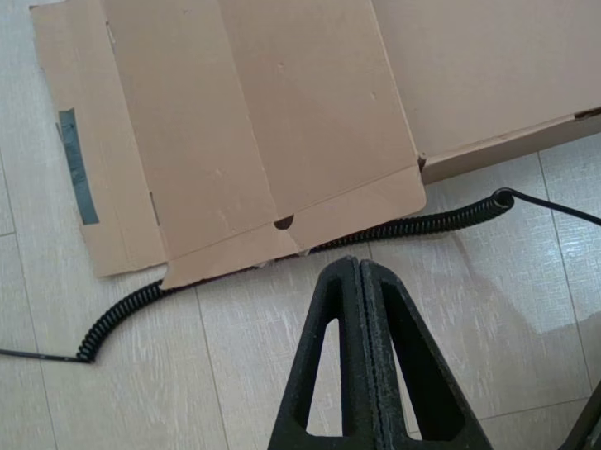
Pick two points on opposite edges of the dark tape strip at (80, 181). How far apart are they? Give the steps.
Real size: about 14.6 cm
Edges: (64, 111), (90, 224)
Size in pixels = sqrt((90 - 64)^2 + (224 - 111)^2) = 116 px
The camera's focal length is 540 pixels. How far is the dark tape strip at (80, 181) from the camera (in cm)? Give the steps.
Depth = focal length * real size / size in pixels = 540 * 14.6 / 116 = 68.0 cm
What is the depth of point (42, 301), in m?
0.676
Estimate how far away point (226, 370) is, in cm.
65.1
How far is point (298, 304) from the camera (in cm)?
63.9
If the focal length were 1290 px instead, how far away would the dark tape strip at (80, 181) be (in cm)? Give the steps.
Depth = focal length * real size / size in pixels = 1290 * 14.6 / 116 = 162.4 cm
